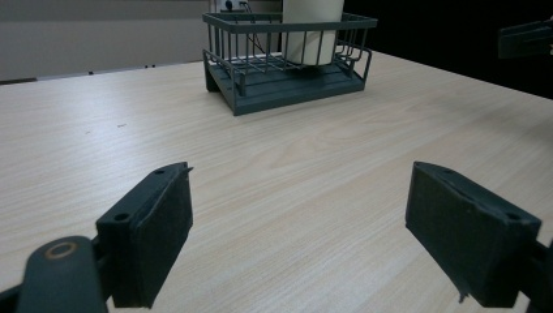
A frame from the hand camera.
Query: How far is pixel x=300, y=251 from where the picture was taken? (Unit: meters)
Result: I'd say 0.188 meters.
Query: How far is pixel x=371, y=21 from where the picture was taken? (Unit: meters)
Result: I'd say 0.391 meters.
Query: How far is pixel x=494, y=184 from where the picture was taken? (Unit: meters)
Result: I'd say 0.265 meters.
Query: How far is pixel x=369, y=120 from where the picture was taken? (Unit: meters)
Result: I'd say 0.368 meters.
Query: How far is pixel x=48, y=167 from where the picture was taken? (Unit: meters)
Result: I'd say 0.243 meters.
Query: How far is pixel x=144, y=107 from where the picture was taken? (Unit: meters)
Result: I'd say 0.357 meters.
